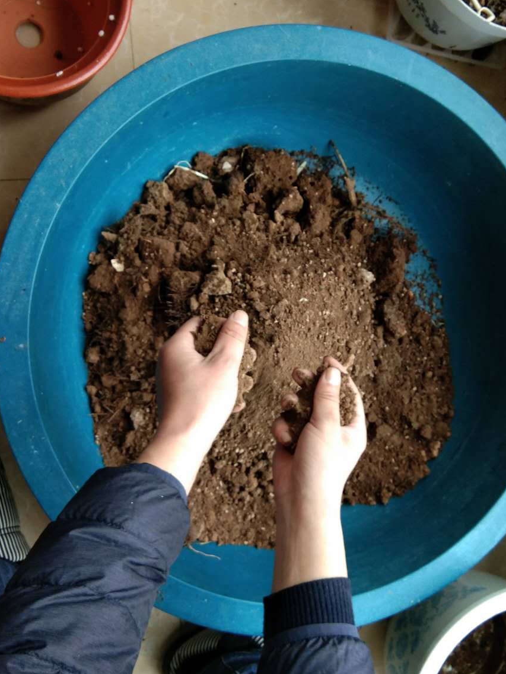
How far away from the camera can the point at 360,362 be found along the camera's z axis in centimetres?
101

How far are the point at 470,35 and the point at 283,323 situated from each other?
23.6 inches

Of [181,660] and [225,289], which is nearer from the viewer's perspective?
[225,289]

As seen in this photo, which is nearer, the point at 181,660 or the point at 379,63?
the point at 379,63

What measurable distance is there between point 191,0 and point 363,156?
1.42 feet

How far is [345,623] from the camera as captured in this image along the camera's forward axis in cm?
68

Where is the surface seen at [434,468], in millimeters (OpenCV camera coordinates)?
(319, 230, 1072)

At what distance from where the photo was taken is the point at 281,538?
30.3 inches

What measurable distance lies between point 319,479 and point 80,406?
438mm

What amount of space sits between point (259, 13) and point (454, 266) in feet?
1.96

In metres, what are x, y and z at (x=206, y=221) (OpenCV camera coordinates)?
(-0.07, -0.19, 1.00)

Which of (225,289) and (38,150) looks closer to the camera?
(225,289)

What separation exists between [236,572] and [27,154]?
813mm

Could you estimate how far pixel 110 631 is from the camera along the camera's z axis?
2.13 feet

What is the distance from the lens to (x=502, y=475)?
0.97 m

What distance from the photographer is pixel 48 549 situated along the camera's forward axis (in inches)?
26.1

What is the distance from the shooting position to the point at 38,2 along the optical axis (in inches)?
41.6

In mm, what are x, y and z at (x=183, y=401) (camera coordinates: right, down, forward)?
(-91, 84, 810)

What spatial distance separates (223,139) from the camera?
1081mm

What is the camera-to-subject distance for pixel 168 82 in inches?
35.6

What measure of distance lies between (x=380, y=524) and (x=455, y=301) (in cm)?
43
